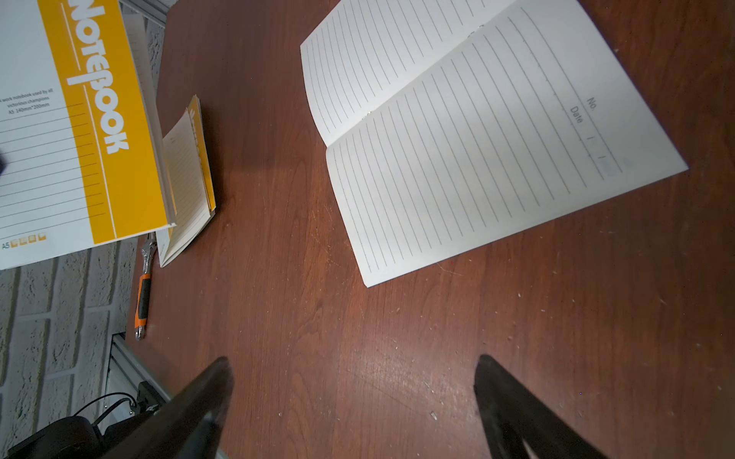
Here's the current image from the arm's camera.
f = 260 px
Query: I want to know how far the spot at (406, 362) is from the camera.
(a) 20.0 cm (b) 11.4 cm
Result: a
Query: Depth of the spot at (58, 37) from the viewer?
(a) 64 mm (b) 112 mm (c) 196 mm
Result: c
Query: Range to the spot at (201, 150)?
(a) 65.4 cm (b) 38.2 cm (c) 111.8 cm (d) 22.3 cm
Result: b
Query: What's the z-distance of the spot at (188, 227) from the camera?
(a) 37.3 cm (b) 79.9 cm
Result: a
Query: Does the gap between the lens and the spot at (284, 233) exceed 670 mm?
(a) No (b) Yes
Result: a
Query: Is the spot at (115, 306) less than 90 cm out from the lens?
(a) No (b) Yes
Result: b
